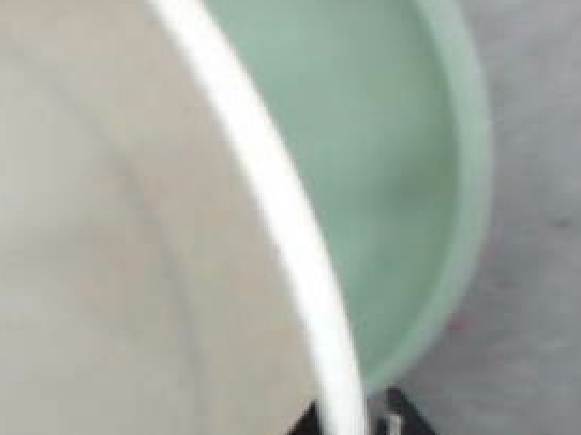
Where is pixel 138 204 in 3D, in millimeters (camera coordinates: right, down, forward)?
(-23, -2, 151)

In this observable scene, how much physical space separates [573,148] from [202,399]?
0.409 metres

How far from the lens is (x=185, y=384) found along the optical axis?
154mm

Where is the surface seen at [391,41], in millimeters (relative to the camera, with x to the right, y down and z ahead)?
(31, -55, 300)

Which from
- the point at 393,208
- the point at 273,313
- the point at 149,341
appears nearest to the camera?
the point at 273,313

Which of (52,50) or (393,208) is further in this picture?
(393,208)

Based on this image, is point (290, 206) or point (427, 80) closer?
point (290, 206)

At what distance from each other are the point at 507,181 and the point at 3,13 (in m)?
0.376

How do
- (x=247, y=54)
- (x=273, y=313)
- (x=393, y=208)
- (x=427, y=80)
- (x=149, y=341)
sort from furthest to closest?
(x=247, y=54)
(x=393, y=208)
(x=427, y=80)
(x=149, y=341)
(x=273, y=313)

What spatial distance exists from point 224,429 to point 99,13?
0.064 metres

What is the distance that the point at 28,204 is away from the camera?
0.164 meters

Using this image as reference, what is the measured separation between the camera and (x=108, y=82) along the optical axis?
0.482ft

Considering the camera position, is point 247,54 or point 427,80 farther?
point 247,54

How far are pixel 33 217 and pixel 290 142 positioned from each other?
0.184 m

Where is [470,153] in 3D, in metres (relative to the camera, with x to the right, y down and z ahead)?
(0.053, -0.019, 0.284)

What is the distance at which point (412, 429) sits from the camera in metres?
0.115

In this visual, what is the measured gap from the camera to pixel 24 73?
0.157m

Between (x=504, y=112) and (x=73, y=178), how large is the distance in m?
0.392

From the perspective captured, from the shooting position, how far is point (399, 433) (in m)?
0.116

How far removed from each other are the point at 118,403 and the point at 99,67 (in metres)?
0.055

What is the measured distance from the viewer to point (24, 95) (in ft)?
0.520

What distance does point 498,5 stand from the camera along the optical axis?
0.551m

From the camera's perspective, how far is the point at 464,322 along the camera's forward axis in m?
0.453
